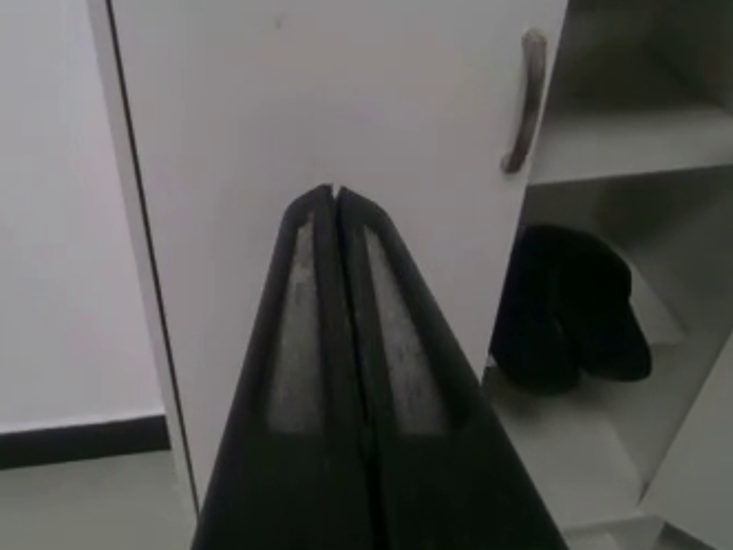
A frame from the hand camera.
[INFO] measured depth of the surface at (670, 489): 71 cm.
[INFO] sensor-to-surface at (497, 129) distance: 39 cm.
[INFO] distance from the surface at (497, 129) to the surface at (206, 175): 15 cm.
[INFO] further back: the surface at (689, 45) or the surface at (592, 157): The surface at (689, 45).
